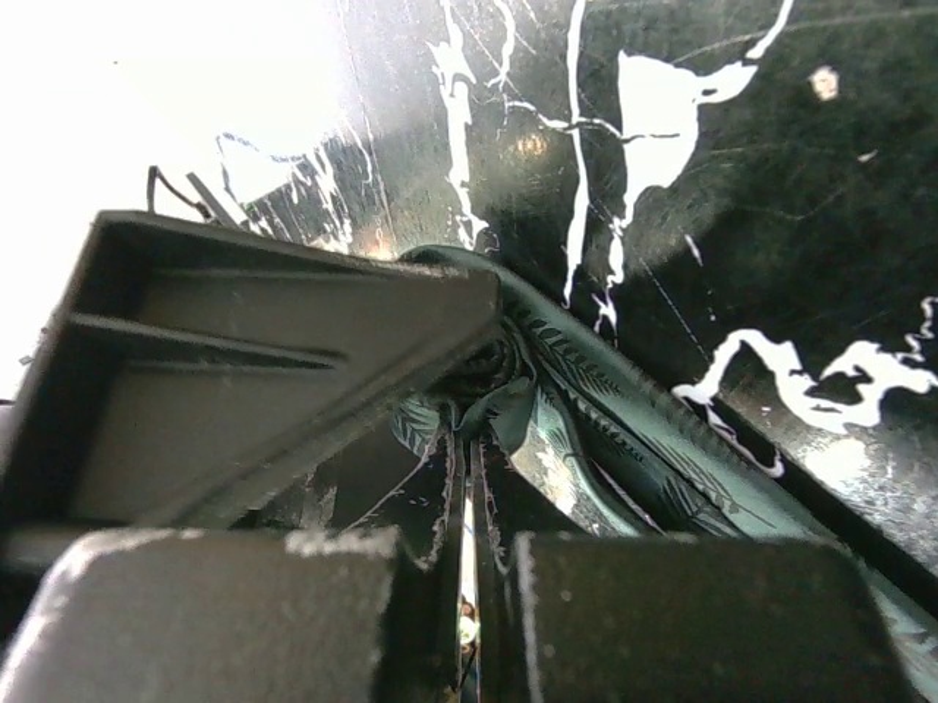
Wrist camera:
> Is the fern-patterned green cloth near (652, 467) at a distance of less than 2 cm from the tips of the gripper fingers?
No.
